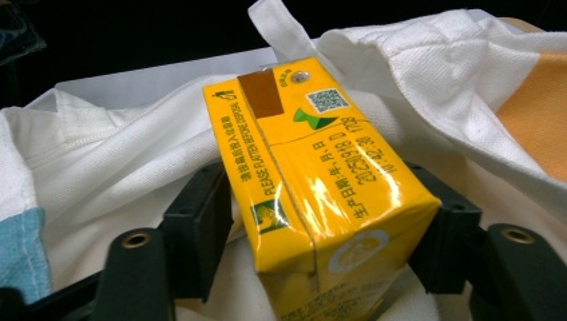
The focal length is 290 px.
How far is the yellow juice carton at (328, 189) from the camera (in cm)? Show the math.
Actual size ~ 3.5 cm
Opposite edges: (242, 216), (406, 166)
Size in the image = sqrt((406 - 242)**2 + (216 - 166)**2) = 171 px
Distance from the camera = focal length * actual size / size in the image = 290 * 3.5 / 171 = 5.9 cm
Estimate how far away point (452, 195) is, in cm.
6.7
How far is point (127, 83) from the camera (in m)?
0.307
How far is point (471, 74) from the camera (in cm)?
9.9
